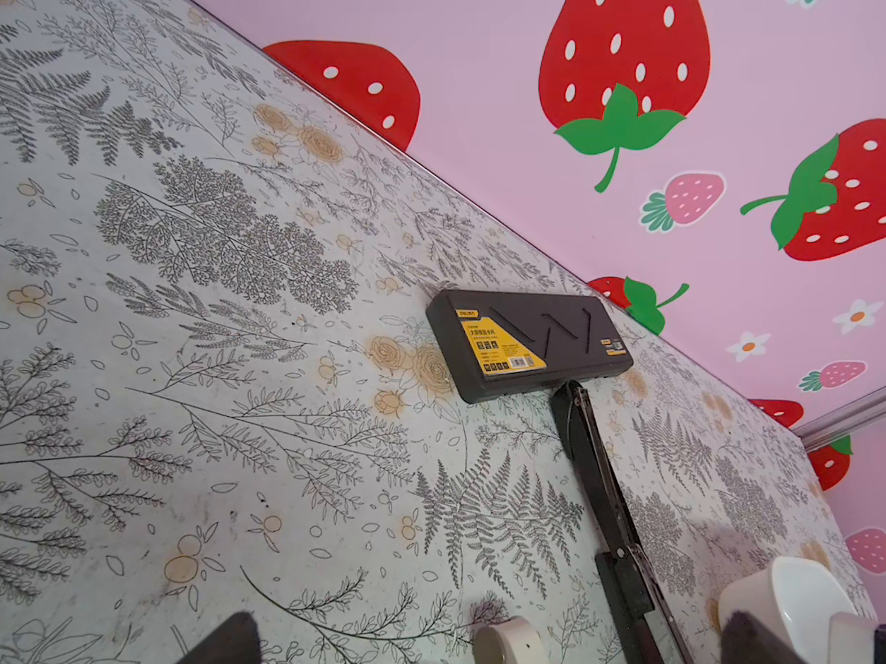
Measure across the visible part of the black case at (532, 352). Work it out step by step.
Actual span ~ 9.2 cm
Edge pixels: (521, 293), (539, 388)
Span in pixels = sqrt((539 - 521)**2 + (388 - 293)**2) = 97 px
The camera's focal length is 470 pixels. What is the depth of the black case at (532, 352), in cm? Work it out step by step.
Distance from the camera = focal length * actual span / span in pixels = 470 * 9.2 / 97 = 44.6 cm
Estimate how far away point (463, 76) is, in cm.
48.4
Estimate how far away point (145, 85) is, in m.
0.34
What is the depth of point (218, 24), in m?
0.42
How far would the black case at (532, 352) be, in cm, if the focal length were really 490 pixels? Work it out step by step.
Distance from the camera = focal length * actual span / span in pixels = 490 * 9.2 / 97 = 46.5 cm
